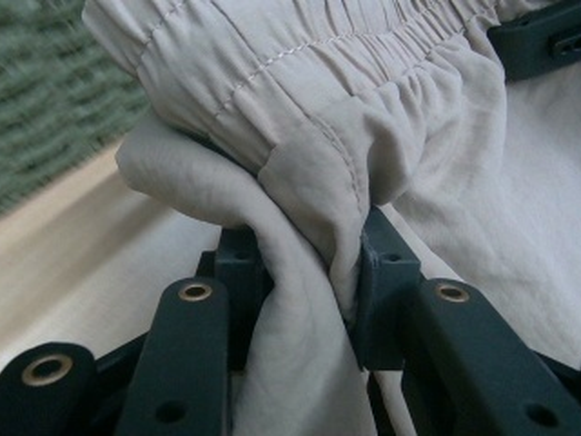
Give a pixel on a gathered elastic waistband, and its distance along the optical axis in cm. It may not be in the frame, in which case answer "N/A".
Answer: (333, 100), 8.4cm
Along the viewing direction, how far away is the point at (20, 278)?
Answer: About 13.9cm
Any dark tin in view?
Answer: No
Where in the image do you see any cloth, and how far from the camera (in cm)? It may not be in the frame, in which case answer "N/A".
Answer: (305, 273), 8.1cm
